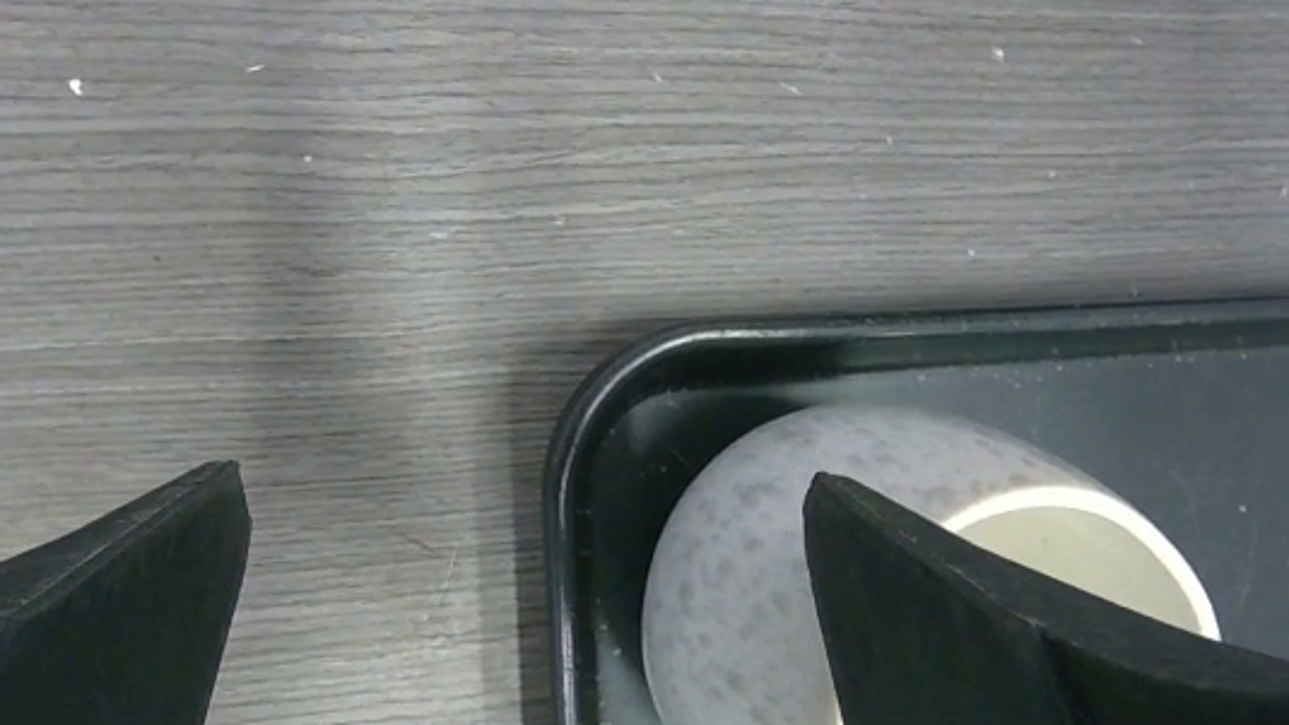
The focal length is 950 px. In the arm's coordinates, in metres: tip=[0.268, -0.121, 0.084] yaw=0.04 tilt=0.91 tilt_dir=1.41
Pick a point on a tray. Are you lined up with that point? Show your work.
Tray: pixel (562, 523)
Where the gripper would land if it went straight down: (452, 452)
Gap right in the image: about 0.020 m
Gap up in the image: about -0.014 m
Image right, in the arm's axes = (cos(yaw), sin(yaw)) = (cos(0.04), sin(0.04)) = (0.999, 0.040)
Image up, in the arm's axes = (-sin(yaw), cos(yaw)) = (-0.040, 0.999)
Move = gap right * image right + gap up * image up = 0.020 * (0.999, 0.040) + (-0.014) * (-0.040, 0.999) = (0.021, -0.013) m
Goal = tip + move = (0.268, -0.121) + (0.021, -0.013) = (0.289, -0.134) m
Length of the move = sqrt(0.021^2 + (-0.013)^2) = 0.025 m
Lined up (within 0.02 m)? 0.025 >= 0.02, so no
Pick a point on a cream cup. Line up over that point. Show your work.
Cream cup: pixel (755, 593)
Where the gripper would land if it went straight down: (452, 452)
Gap right in the image: about 0.043 m
Gap up in the image: about -0.020 m
Image right, in the arm's axes = (cos(yaw), sin(yaw)) = (cos(0.04), sin(0.04)) = (0.999, 0.040)
Image up, in the arm's axes = (-sin(yaw), cos(yaw)) = (-0.040, 0.999)
Move = gap right * image right + gap up * image up = 0.043 * (0.999, 0.040) + (-0.020) * (-0.040, 0.999) = (0.044, -0.018) m
Goal = tip + move = (0.268, -0.121) + (0.044, -0.018) = (0.312, -0.139) m
Length of the move = sqrt(0.044^2 + (-0.018)^2) = 0.048 m
Lined up already (within 0.02 m)? 0.048 >= 0.02, so no
